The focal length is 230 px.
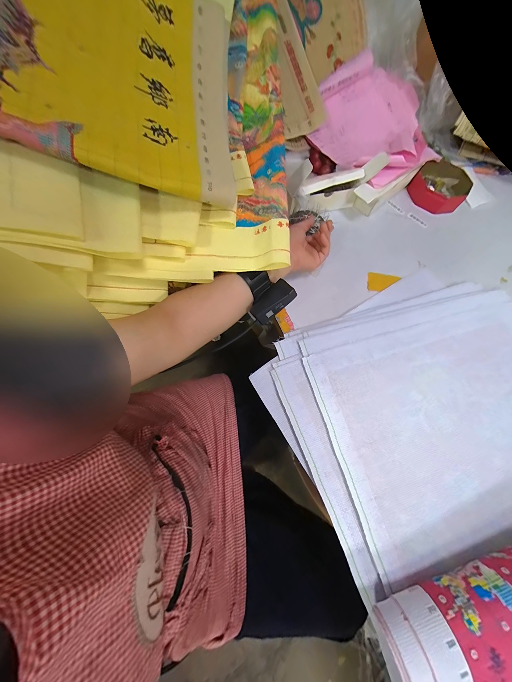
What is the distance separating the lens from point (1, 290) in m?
0.267

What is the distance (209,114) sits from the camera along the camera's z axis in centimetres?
32.3

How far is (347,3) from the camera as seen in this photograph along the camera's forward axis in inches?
18.62

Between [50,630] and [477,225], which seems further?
[477,225]

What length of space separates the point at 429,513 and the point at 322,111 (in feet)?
2.534

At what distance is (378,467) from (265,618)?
326mm

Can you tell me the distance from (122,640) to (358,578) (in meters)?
0.268

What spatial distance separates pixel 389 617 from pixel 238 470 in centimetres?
27.0

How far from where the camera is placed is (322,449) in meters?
0.328

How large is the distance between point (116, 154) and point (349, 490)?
500 millimetres

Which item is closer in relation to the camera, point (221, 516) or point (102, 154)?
point (102, 154)

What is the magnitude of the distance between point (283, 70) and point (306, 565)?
976mm

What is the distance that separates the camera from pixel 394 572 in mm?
286

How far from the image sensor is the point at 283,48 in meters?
0.464

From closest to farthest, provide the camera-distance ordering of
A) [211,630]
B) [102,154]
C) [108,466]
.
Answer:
1. [108,466]
2. [102,154]
3. [211,630]

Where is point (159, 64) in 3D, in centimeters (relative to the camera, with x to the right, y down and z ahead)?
(-12.5, -35.8, 29.7)

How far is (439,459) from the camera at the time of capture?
1.099ft

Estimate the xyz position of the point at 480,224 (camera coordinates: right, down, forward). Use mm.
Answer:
(484, -252, 496)

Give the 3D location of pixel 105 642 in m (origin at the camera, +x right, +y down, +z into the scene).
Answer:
(-0.109, 0.219, 0.167)

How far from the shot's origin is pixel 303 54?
486mm

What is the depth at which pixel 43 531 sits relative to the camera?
0.153 metres

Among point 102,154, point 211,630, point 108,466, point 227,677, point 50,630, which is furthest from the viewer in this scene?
point 227,677

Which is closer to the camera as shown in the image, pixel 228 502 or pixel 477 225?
pixel 228 502
